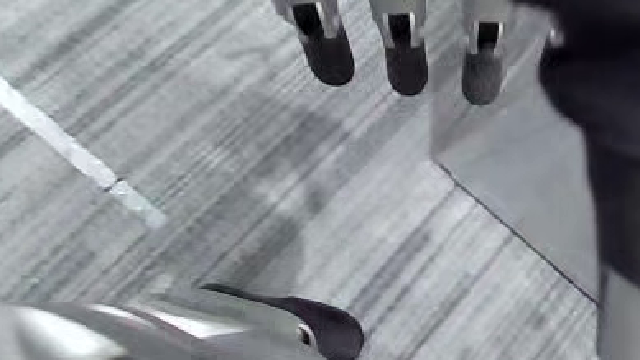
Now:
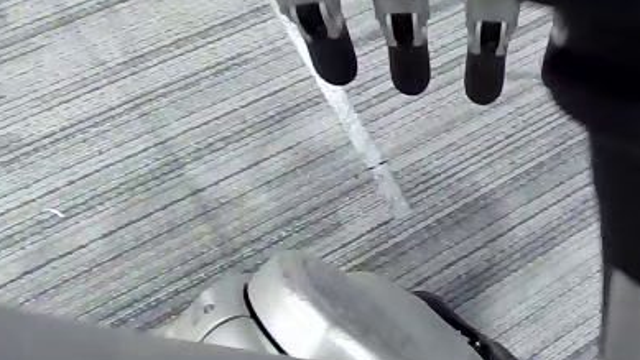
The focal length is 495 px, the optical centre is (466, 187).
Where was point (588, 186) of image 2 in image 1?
[338, 144]
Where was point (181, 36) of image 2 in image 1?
out of view
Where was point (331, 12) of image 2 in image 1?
on the gripper
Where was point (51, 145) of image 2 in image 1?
out of view
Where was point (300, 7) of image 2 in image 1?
on the gripper
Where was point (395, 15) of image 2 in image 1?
on the gripper
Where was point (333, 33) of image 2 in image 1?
on the gripper
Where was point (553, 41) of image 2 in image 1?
on the gripper
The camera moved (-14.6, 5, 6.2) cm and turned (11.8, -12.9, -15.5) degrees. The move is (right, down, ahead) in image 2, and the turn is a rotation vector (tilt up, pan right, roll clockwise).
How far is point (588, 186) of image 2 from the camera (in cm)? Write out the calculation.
Same point in image 1: (338, 144)
Lens distortion: small
Corrected for the turn = (338, 144) rotated by (-11.8, 12.9, 15.5) degrees = (453, 228)
Disparity in x = 453 − 588 = -135 px
Pixels from centre = 453 − 466 = -13 px
Depth = (focal length × move right − pixels from centre × move ahead) ÷ disparity = (495 × (-14.6) − (-13) × 6.2) ÷ (-135) = (-7227 − (-80.6)) ÷ (-135) = -7146.4 ÷ (-135) = 52.9 cm
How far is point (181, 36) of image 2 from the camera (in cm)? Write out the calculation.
Same point in image 1: out of view, so can't triangulate
Depth ≈ 52.1 cm
